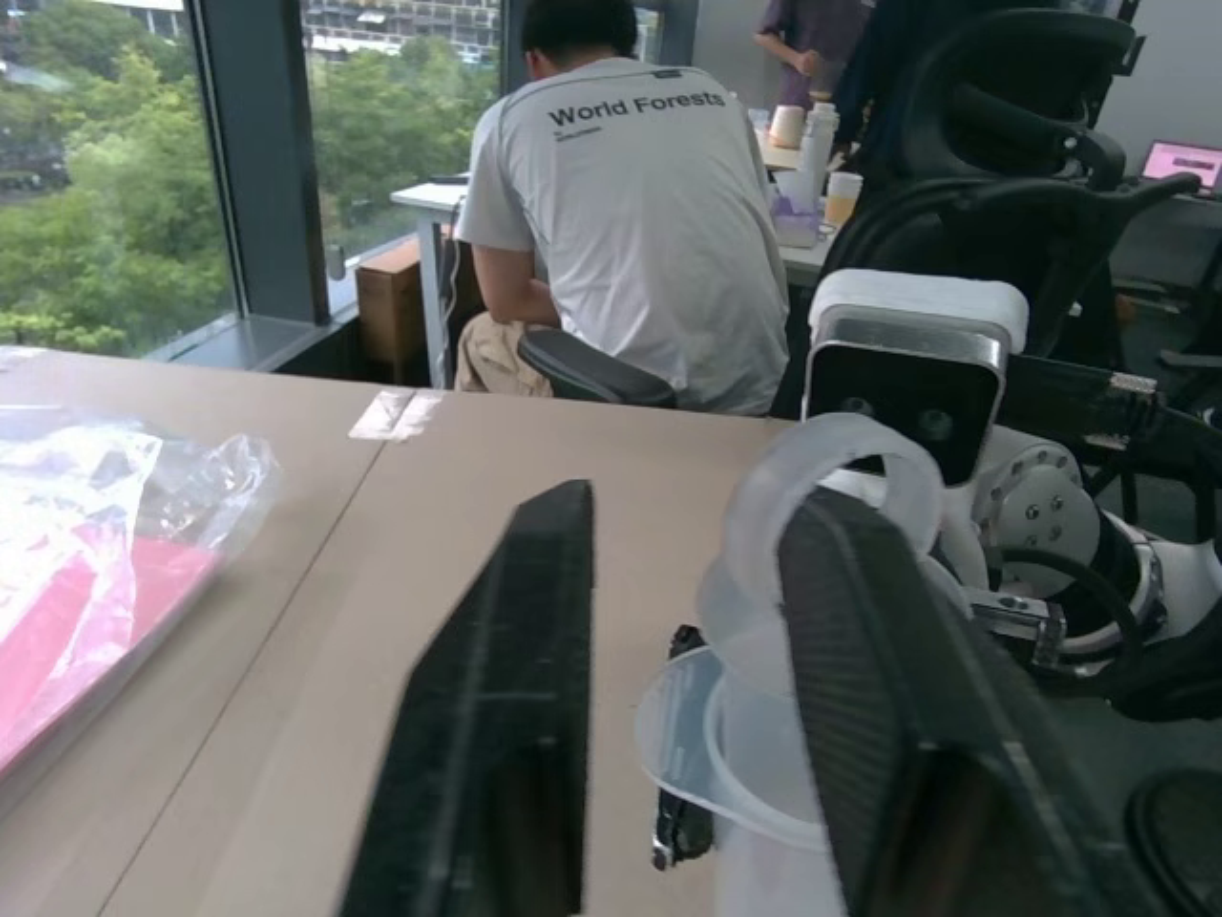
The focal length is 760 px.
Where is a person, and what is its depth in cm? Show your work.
Position in the image: (631, 213)
Opposite edges: (478, 129), (778, 255)
Size in pixels = √((778 - 478)² + (255 - 129)²) = 325 px
Real size ≈ 44.6 cm
Distance from the camera = focal length · real size / size in pixels = 760 · 44.6 / 325 = 104.3 cm
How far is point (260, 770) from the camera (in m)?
0.330
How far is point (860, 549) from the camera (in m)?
0.078
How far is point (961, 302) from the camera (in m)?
0.171
